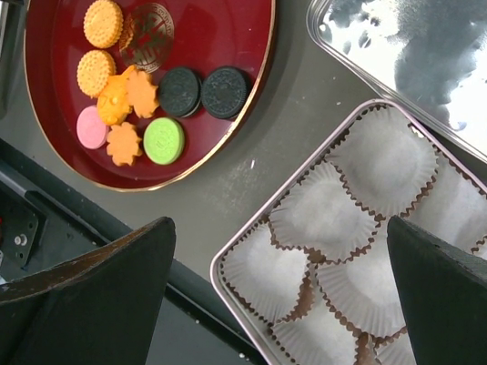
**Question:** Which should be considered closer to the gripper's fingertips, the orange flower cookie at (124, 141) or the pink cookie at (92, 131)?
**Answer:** orange flower cookie

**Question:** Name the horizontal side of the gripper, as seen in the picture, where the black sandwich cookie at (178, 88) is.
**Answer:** left

